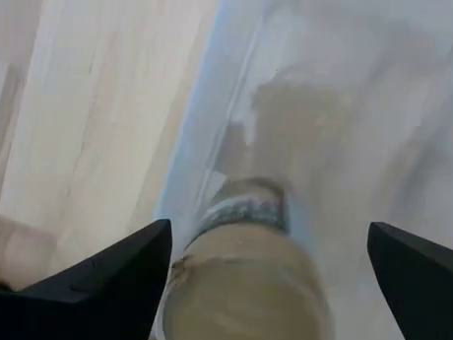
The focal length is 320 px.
fingertip distance (the tan cylinder located at (x=248, y=286)) (cm)	1.7
